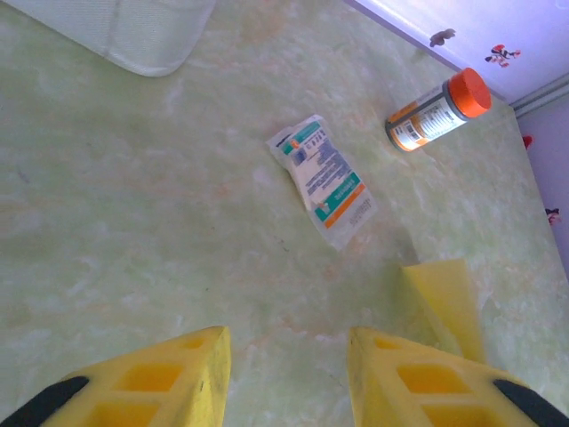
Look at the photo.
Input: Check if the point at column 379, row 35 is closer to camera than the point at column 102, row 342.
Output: No
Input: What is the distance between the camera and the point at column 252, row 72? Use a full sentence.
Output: The point at column 252, row 72 lies at roughly 34.9cm from the camera.
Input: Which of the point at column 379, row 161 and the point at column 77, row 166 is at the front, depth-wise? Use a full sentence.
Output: Weighing the point at column 379, row 161 against the point at column 77, row 166 for camera distance, the nearer is the point at column 77, row 166.
